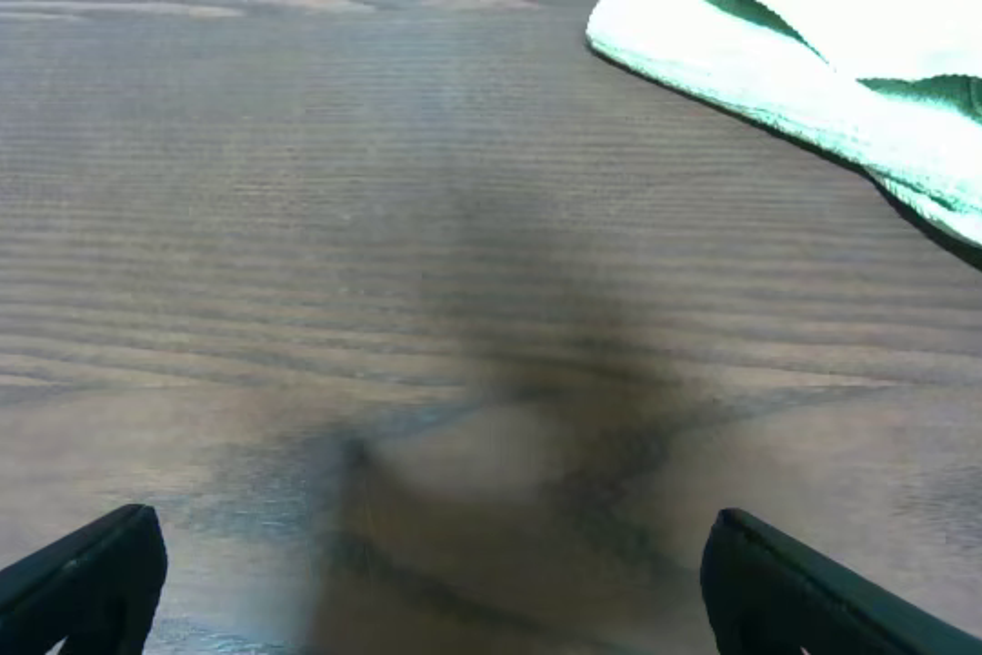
What's the left/right, up/down, in/out move that gets the jaws onto the cloth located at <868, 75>? Give it in centimetres. Digits only. Positive means right and up and forward. 17, 6, 18
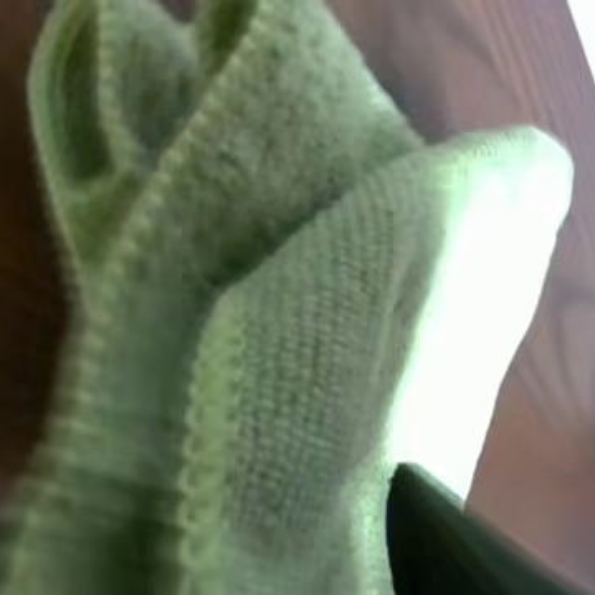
What's the left/right, up/down, in/out move that gets the jaws onto the cloth located at <276, 232>? Give it in centimetres. Digits only. Positive means right and up and forward. 1, 4, 3
